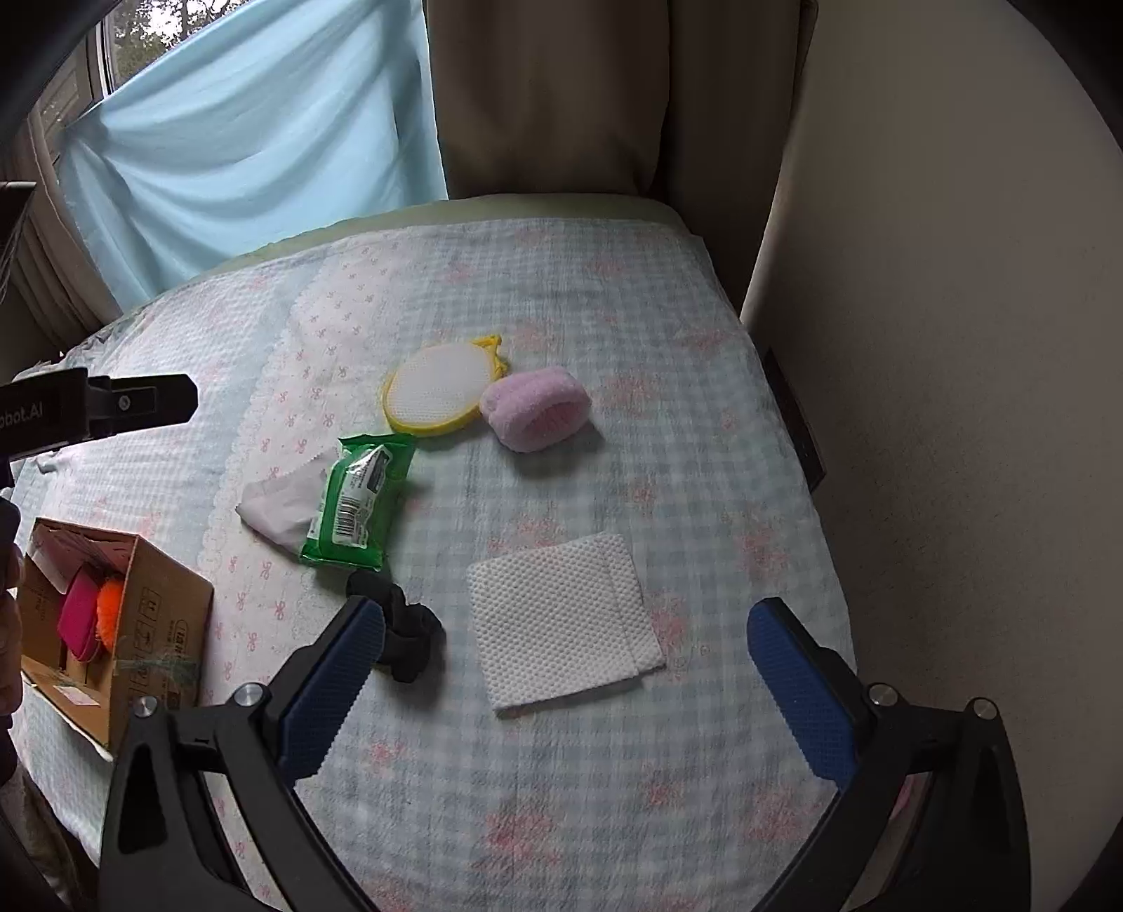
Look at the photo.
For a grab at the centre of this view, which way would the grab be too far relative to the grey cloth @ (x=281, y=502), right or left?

right

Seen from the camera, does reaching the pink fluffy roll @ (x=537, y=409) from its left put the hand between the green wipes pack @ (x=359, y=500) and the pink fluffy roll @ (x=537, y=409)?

yes

